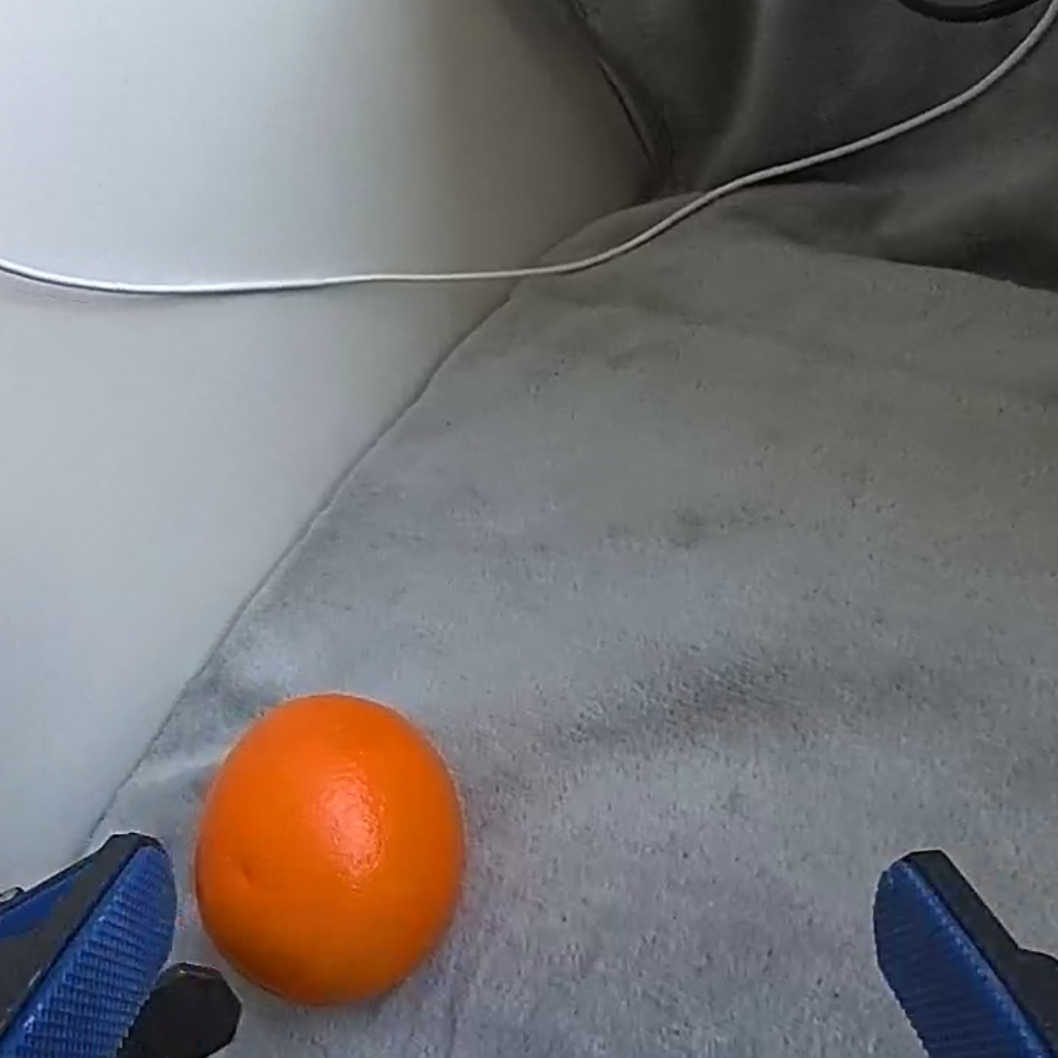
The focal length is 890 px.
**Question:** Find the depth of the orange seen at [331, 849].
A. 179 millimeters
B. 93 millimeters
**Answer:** A

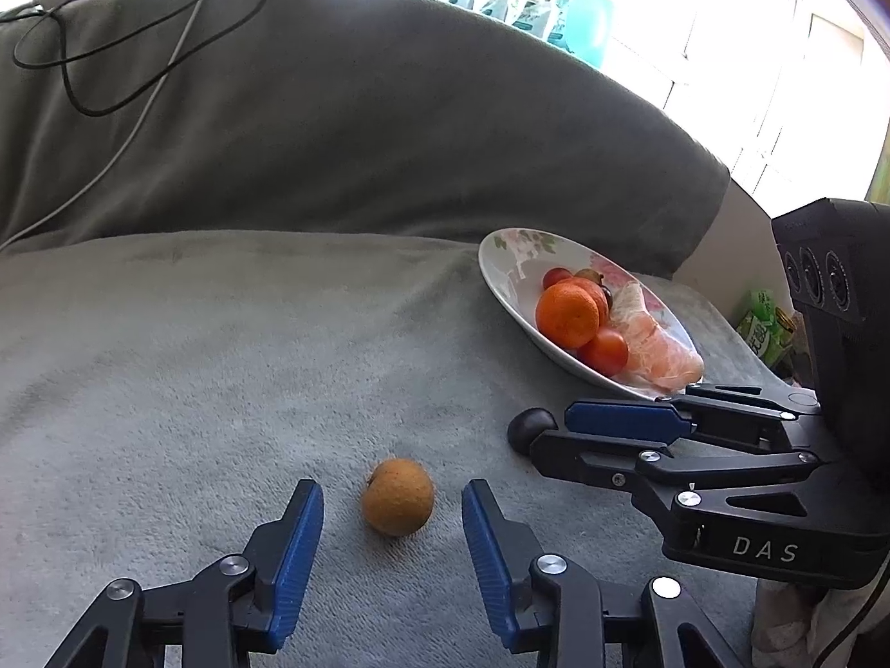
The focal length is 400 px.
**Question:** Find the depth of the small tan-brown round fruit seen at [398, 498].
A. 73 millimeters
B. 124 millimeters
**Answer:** B

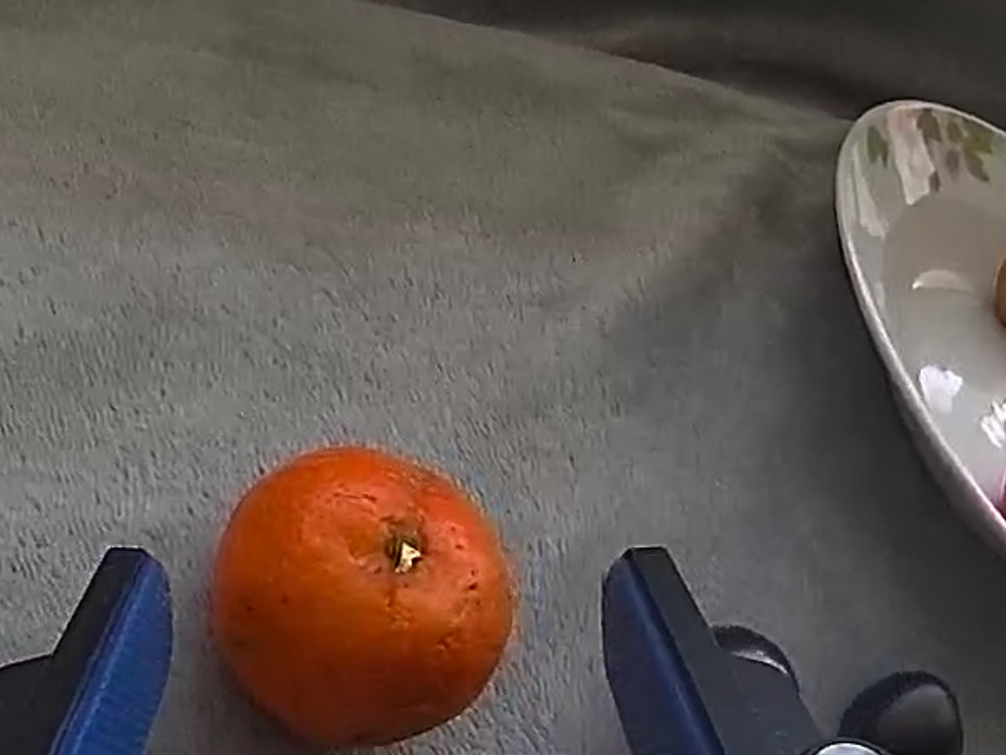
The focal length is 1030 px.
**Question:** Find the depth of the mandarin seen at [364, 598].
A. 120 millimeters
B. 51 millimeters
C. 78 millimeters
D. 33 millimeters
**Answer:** A

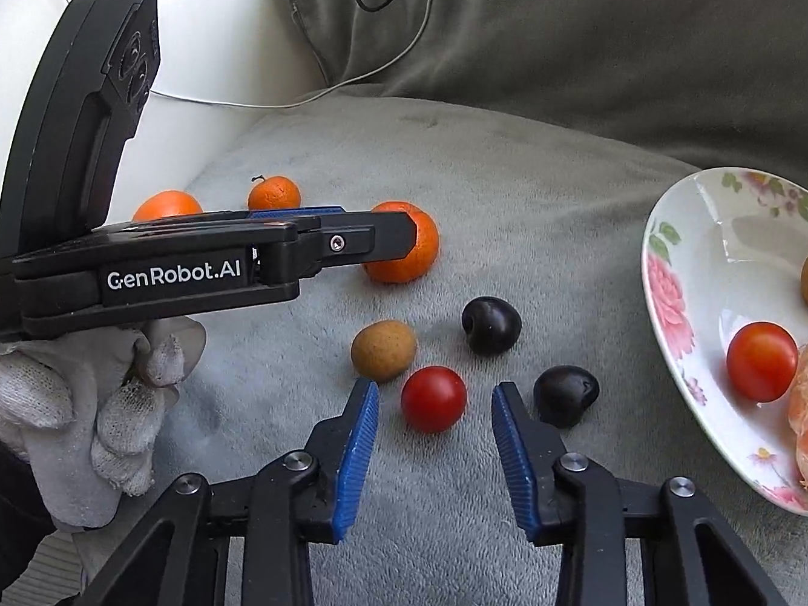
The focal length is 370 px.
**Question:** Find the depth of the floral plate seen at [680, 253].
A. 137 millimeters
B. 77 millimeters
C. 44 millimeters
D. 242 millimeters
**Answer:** A

